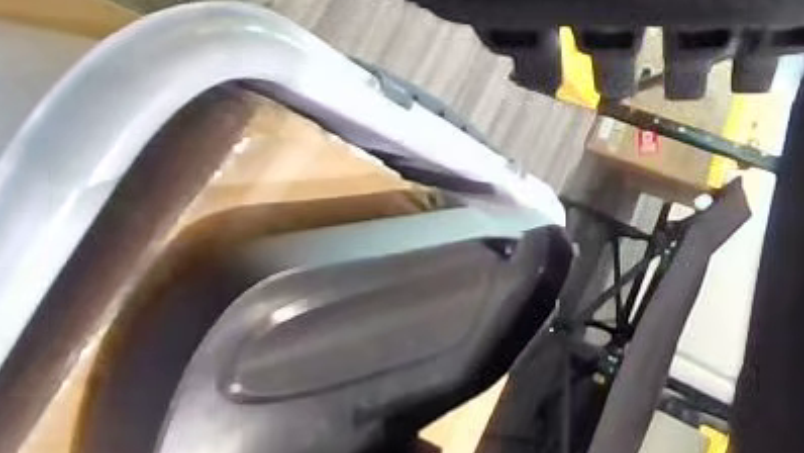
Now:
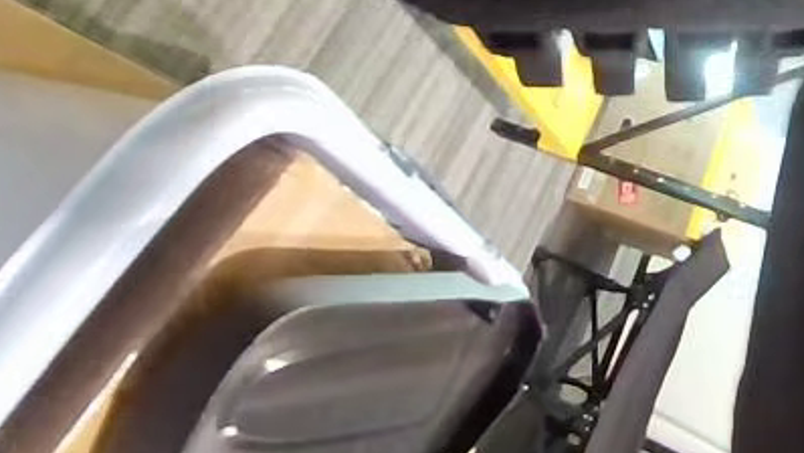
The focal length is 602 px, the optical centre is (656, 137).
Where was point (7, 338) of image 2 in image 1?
out of view
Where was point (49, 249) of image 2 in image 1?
out of view
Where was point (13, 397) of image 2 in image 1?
out of view
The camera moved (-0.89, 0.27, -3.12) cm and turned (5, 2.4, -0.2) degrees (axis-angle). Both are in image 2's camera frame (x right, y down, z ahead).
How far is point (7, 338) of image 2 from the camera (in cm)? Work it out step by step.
In image 1: out of view, so can't triangulate
Estimated depth ≈ 20.3 cm
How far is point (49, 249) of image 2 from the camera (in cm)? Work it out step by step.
In image 1: out of view, so can't triangulate
Estimated depth ≈ 21.6 cm
